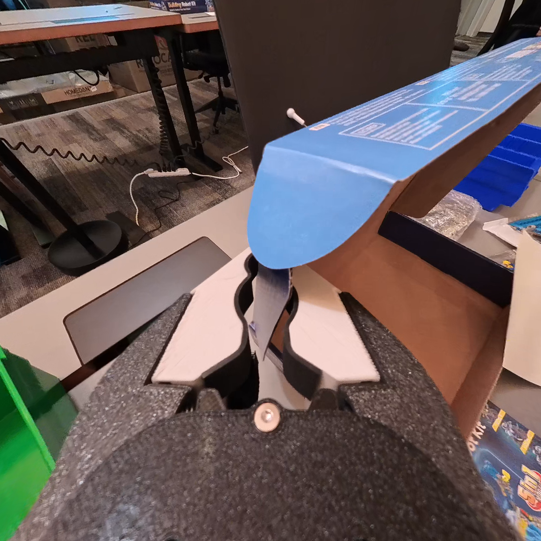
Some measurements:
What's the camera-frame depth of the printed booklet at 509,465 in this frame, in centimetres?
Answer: 23.4 cm
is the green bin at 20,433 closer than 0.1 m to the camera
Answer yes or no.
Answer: no
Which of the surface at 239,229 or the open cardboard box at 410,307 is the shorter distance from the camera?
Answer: the open cardboard box at 410,307
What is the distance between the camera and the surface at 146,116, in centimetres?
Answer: 252.3 cm
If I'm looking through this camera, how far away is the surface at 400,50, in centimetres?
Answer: 35.4 cm
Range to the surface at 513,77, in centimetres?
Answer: 12.1 cm
